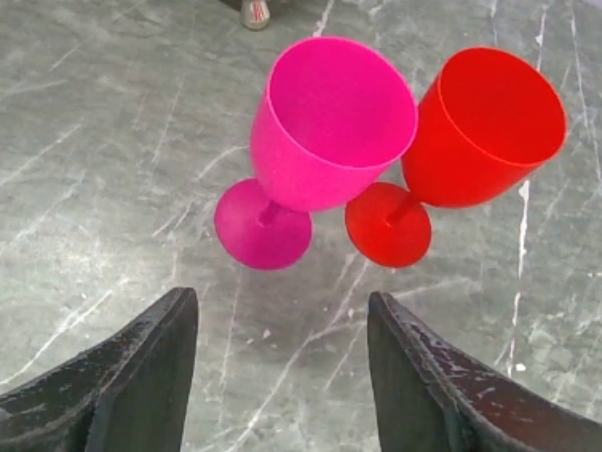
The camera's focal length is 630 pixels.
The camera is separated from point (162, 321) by 4.8 inches.
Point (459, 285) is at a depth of 19.8 inches.
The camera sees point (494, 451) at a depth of 2.7 inches.
